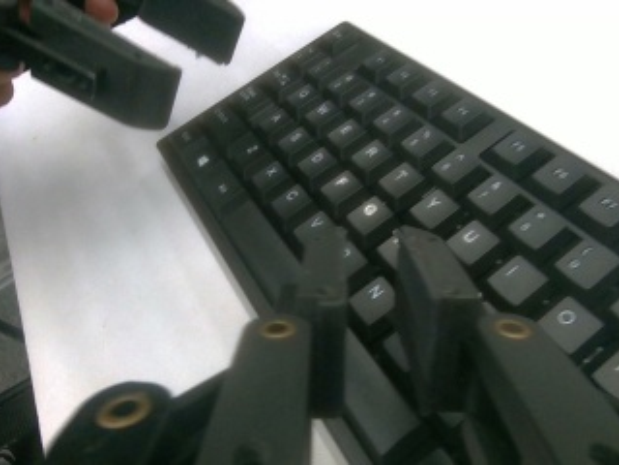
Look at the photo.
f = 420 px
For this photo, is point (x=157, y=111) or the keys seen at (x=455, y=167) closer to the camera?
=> Point (x=157, y=111).
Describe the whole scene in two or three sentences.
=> A black computer keyboard with pale lettering lies at an angle on a white surface. Dark gripper fingers with brass-coloured fasteners reach in from the bottom edge, blurred and close to the camera. Another dark, two-fingered device comes in from the upper left, with a bit of someone's fingers visible beside it.
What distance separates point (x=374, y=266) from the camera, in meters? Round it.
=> Approx. 0.15 m.
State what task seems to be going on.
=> Grippers are being positioned over a keyboard, perhaps to press its keys or pick it up.
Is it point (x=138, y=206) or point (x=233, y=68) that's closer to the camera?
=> Point (x=138, y=206).
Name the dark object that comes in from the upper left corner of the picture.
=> A black two-fingered gripper
